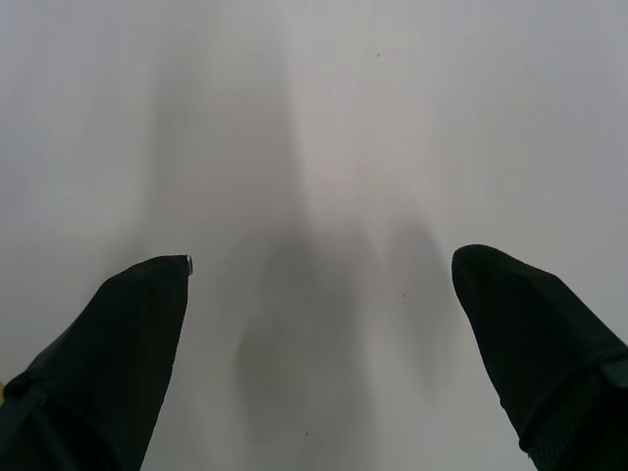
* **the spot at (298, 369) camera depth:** 11.8 cm
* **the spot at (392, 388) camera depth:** 11.7 cm
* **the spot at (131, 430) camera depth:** 6.6 cm
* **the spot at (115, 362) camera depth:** 6.2 cm
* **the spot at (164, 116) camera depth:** 15.1 cm
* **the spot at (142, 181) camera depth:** 13.9 cm
